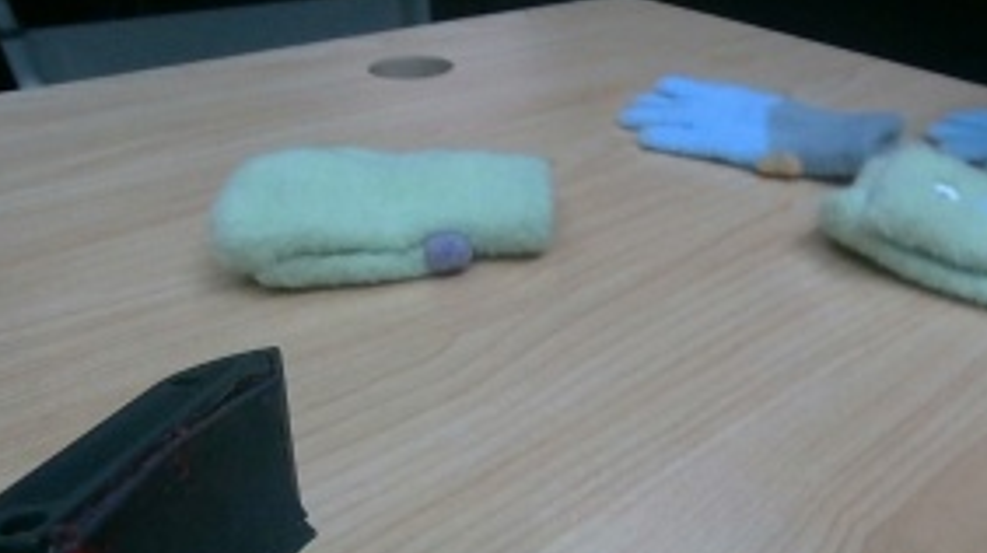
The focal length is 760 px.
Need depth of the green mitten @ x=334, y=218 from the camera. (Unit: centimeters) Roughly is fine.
Approx. 24 cm
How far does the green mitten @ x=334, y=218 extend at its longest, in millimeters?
Approx. 106 mm
